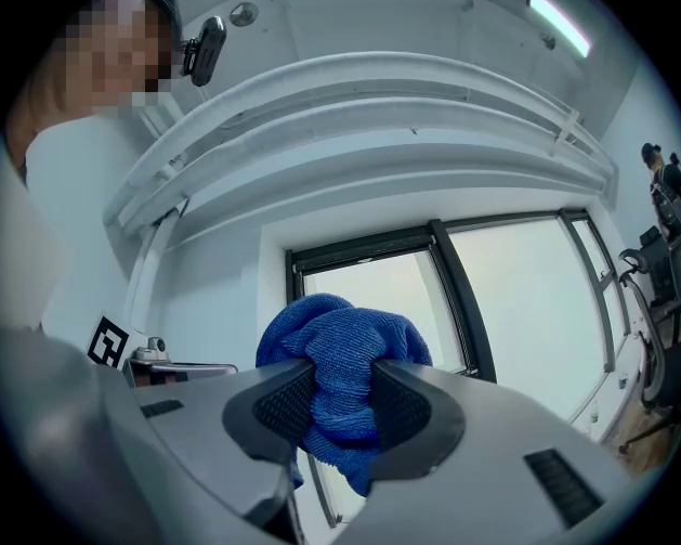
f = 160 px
[INFO] the point at (305, 173) depth estimate: 786 millimetres
[INFO] the point at (458, 312) depth estimate: 716 millimetres
[INFO] the point at (489, 310) depth estimate: 719 millimetres
[INFO] the point at (243, 320) depth estimate: 575 millimetres
[INFO] the point at (411, 190) depth estimate: 686 millimetres
[INFO] the point at (257, 260) depth estimate: 675 millimetres
